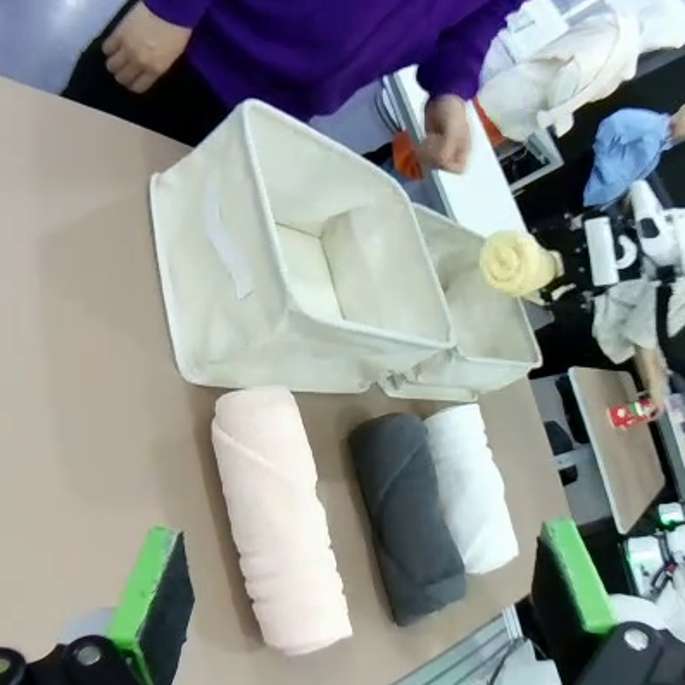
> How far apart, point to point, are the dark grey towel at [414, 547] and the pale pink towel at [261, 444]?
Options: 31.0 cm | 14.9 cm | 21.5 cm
21.5 cm
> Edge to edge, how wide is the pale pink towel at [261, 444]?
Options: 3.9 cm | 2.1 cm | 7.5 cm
7.5 cm
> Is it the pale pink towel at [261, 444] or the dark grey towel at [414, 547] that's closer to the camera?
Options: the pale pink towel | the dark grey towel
the pale pink towel
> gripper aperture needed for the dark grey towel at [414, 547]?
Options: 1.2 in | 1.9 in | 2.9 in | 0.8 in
2.9 in
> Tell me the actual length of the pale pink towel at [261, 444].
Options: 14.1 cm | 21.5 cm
21.5 cm
